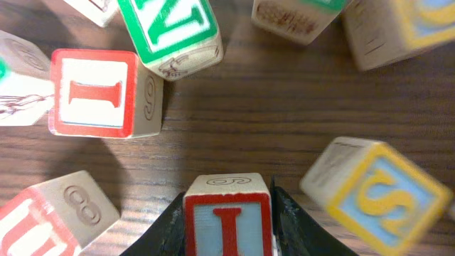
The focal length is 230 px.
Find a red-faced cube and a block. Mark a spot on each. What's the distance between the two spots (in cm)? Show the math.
Red-faced cube: pixel (62, 212), depth ~ 8.5 cm
Block: pixel (370, 187), depth ~ 7.5 cm
Gap across the image ~ 10.9 cm
Depth gap = 8.5 - 7.5 = 1.0 cm
Total distance = sqrt(gap across the image**2 + depth gap**2) = sqrt(10.9**2 + 1.0**2) = 10.9 cm
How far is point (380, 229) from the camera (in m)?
0.075
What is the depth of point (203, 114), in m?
0.109
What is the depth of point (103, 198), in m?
0.109
